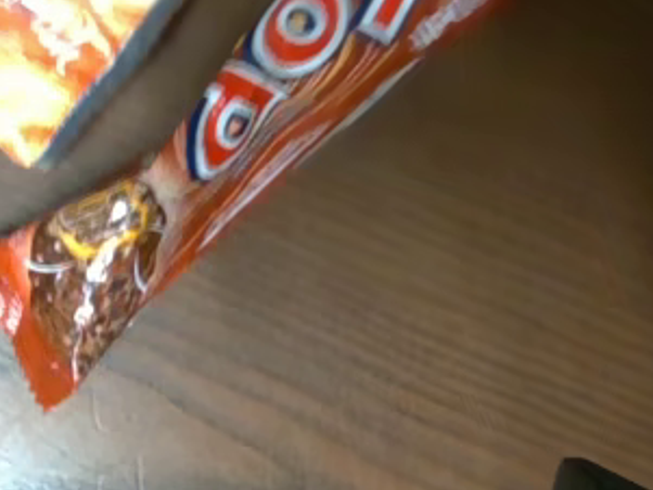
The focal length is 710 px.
### What is the depth value of the point at (593, 202)?
1) 5 inches
2) 10 inches
2)

### Estimate depth: the point at (493, 224).
1) 16 inches
2) 9 inches
2)

### which one closer to camera, the point at (66, 81) or the point at (651, 61)?
1) the point at (651, 61)
2) the point at (66, 81)
2)

